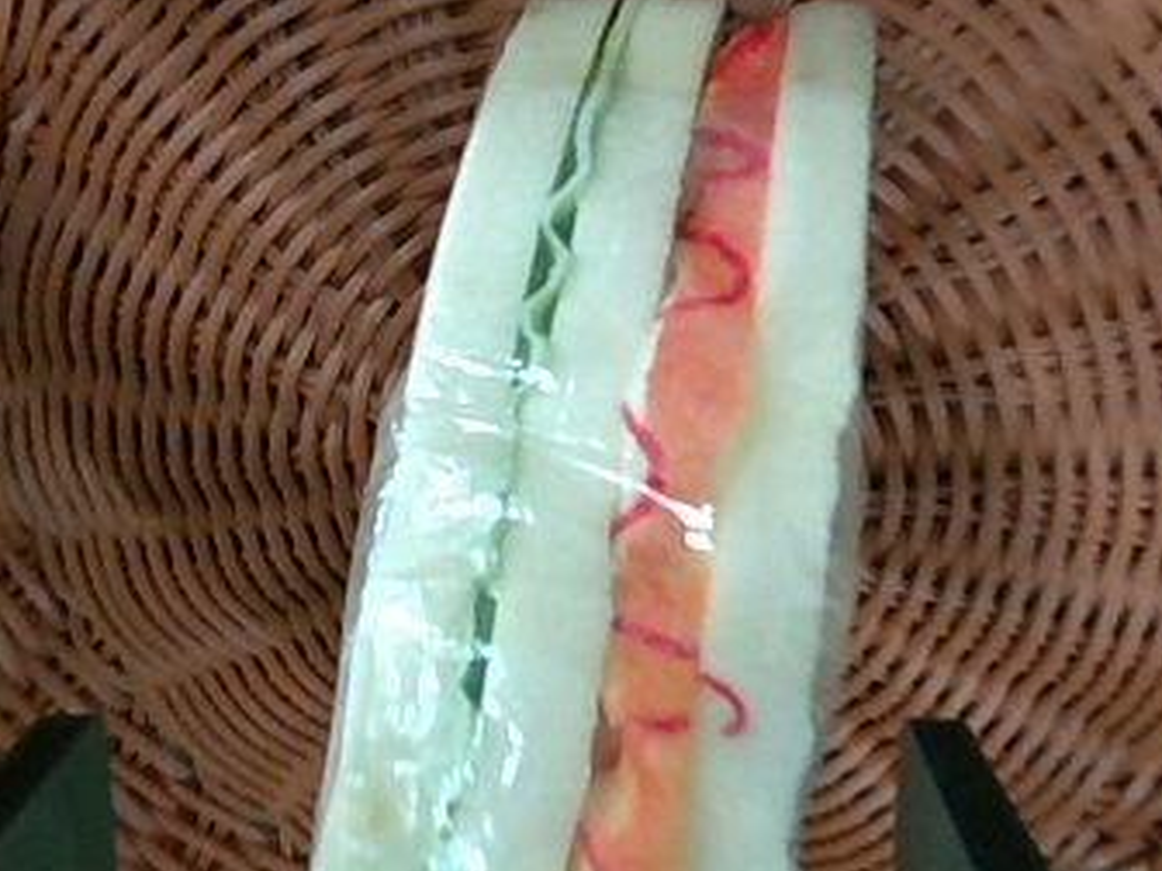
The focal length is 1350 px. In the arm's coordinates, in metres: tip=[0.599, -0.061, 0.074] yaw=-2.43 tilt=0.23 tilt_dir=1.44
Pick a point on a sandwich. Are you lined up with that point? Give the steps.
Sandwich: pixel (606, 568)
Going straight down, the gripper lands at: (515, 737)
Error right in the picture ≈ 0.013 m
Error up in the picture ≈ 0.031 m
Picture right, in the arm's axes = (cos(yaw), sin(yaw)) = (cos(-2.43), sin(-2.43)) = (-0.757, -0.653)
Picture up, in the arm's axes = (-sin(yaw), cos(yaw)) = (0.653, -0.757)
Move = error right × picture right + error up × picture up = 0.013 × (-0.757, -0.653) + 0.031 × (0.653, -0.757) = (0.010, -0.032) m
Goal = tip + move = (0.599, -0.061) + (0.010, -0.032) = (0.609, -0.093) m
Length of the move = √(0.010² + (-0.032)²) = 0.034 m
Lined up (within 0.02 m)? 0.034 ≥ 0.02, so no
